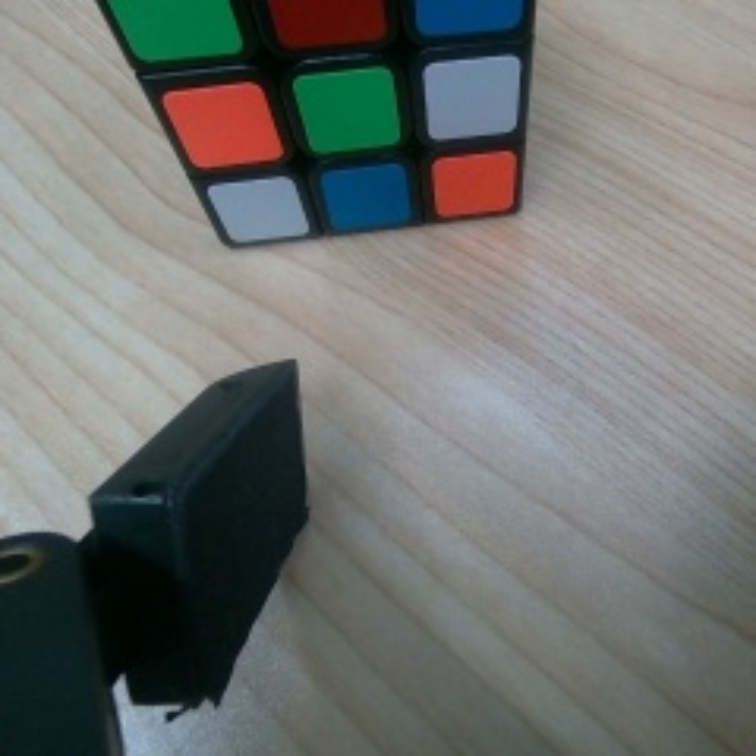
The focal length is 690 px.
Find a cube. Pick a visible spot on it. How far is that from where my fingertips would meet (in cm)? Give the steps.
Where the fingertips would meet: pixel (535, 417), depth ≈ 11.2 cm
Cube: pixel (341, 105), depth ≈ 10.3 cm
Forward = object depth − fingertip depth = 10.3 − 11.2 = -0.9 cm
Right of the fingertips ≈ -3.0 cm
Down from the fingertips ≈ -4.7 cm
Total distance = √(forward² + right² + down²) = √((-0.9)² + (-3.0)² + (-4.7)²) = 5.6 cm
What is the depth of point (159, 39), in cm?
9.0
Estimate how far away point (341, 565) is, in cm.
9.9
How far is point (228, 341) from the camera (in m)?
0.117
